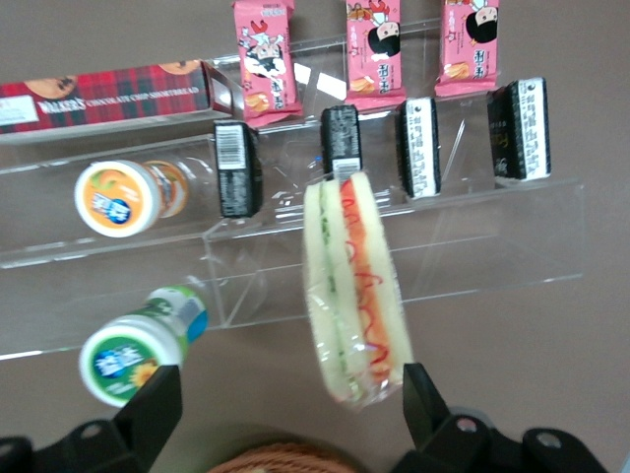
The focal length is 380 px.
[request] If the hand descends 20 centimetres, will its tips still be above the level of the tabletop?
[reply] yes
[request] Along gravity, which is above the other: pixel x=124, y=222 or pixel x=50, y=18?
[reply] pixel x=124, y=222
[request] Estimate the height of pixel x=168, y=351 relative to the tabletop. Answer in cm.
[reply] about 22.4 centimetres
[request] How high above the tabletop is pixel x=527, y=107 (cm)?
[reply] about 14.4 centimetres
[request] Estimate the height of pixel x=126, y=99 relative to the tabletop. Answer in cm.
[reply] about 11.1 centimetres
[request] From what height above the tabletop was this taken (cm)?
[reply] about 43.7 centimetres
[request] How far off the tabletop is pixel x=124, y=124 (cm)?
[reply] about 10.1 centimetres
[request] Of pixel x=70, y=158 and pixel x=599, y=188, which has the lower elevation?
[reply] pixel x=599, y=188
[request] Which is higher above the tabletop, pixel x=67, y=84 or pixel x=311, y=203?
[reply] pixel x=311, y=203
